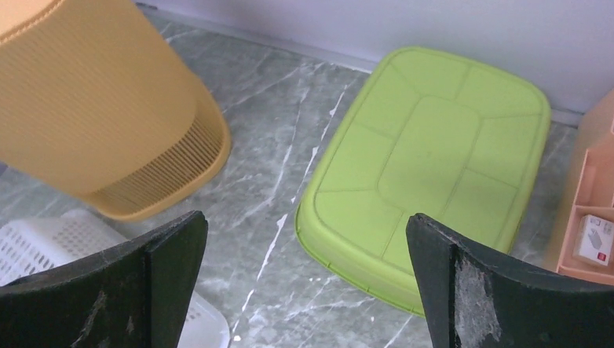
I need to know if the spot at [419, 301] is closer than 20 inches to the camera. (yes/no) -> yes
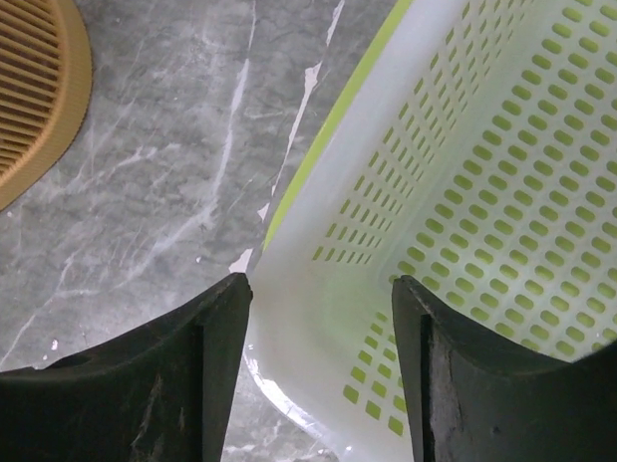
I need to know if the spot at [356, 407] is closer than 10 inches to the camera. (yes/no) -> yes
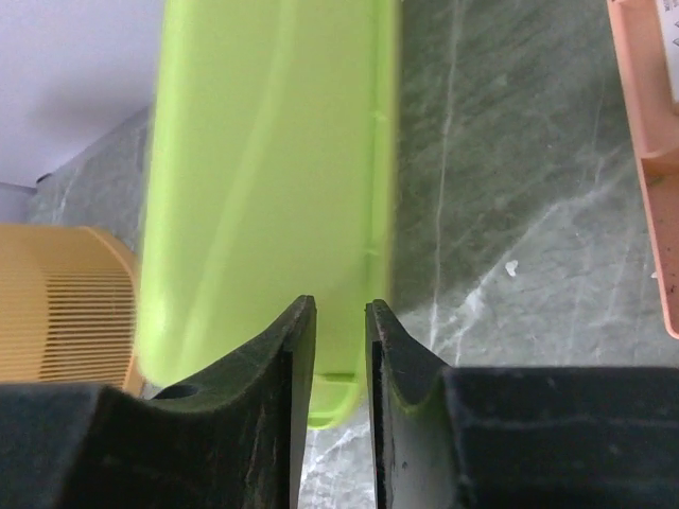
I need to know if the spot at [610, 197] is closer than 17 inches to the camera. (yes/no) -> yes
